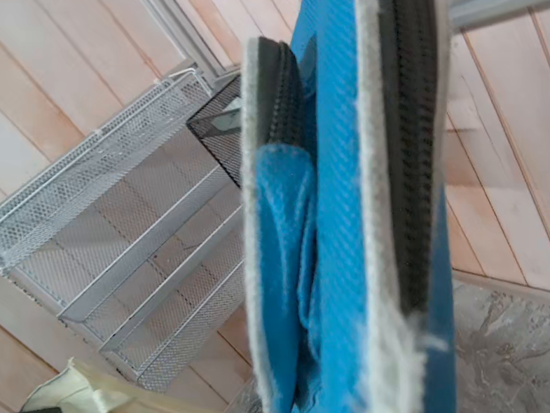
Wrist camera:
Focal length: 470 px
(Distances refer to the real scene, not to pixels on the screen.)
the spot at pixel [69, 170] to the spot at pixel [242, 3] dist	0.315 m
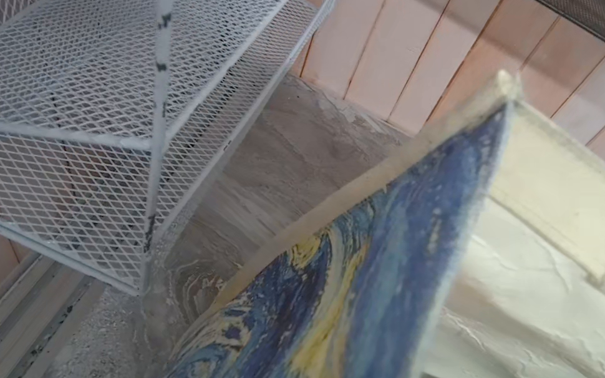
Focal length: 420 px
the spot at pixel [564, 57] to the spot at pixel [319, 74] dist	0.307 m
